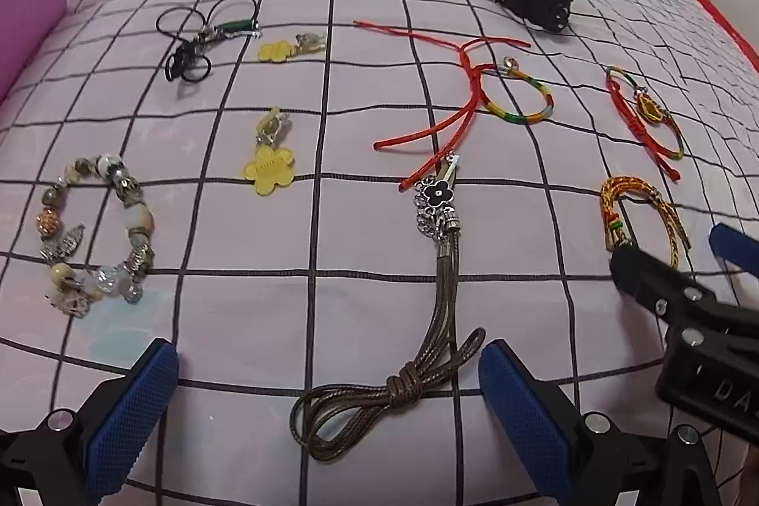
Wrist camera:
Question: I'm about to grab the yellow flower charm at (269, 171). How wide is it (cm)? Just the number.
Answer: 2.1

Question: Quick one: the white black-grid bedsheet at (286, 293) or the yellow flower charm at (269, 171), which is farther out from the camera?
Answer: yellow flower charm

